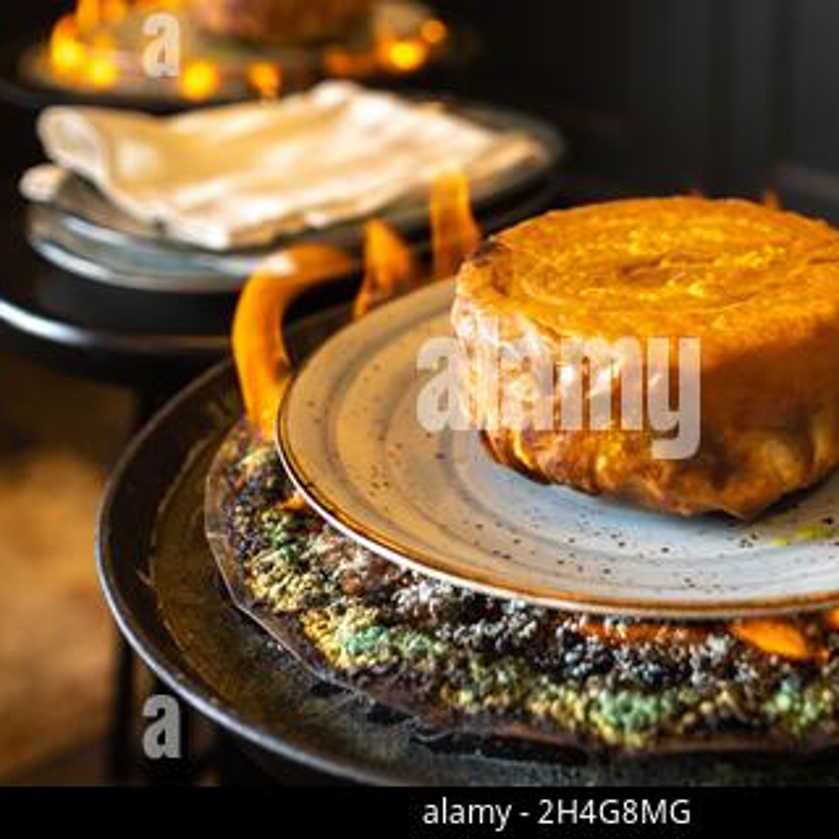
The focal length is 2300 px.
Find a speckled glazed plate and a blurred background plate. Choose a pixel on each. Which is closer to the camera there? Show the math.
Speckled glazed plate: pixel (814, 549), depth ≈ 73.0 cm
Blurred background plate: pixel (211, 271), depth ≈ 103.9 cm
Compare the depths: 73.0 < 103.9
Answer: speckled glazed plate
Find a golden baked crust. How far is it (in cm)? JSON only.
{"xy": [717, 297], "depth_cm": 75.5}
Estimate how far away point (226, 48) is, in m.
1.443
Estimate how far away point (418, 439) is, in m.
0.806
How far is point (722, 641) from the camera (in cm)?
69.8
